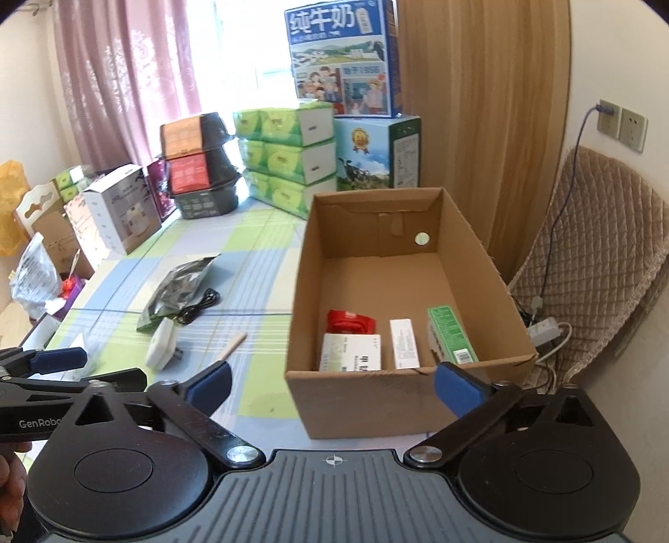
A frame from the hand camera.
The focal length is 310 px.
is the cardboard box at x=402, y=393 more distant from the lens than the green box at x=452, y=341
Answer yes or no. No
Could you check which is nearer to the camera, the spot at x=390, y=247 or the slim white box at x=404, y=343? The slim white box at x=404, y=343
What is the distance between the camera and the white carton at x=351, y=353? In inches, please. 14.6 inches
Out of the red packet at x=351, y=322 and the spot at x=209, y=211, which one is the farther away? The spot at x=209, y=211
